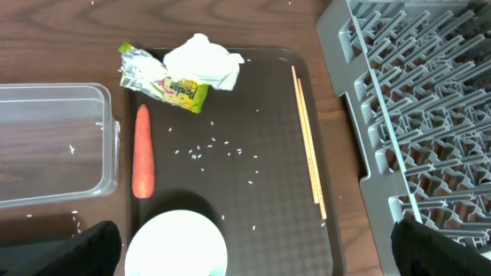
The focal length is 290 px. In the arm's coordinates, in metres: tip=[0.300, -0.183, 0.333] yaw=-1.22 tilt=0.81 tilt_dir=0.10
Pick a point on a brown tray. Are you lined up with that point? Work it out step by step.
Brown tray: at (273, 212)
Spot straight below the gripper: (198, 229)
Gap right in the image ≈ 0.111 m
Gap up in the image ≈ 0.025 m
Image right, in the arm's axes = (cos(yaw), sin(yaw)) = (cos(-1.22), sin(-1.22)) = (0.344, -0.939)
Image up, in the arm's axes = (-sin(yaw), cos(yaw)) = (0.939, 0.344)
Move = gap right × image right + gap up × image up = 0.111 × (0.344, -0.939) + 0.025 × (0.939, 0.344) = (0.062, -0.096) m
New position = tip + move = (0.300, -0.183) + (0.062, -0.096) = (0.362, -0.279) m
Length of the move = √(0.062² + (-0.096)²) = 0.114 m
Lined up (within 0.02 m)? 0.114 ≥ 0.02, so no
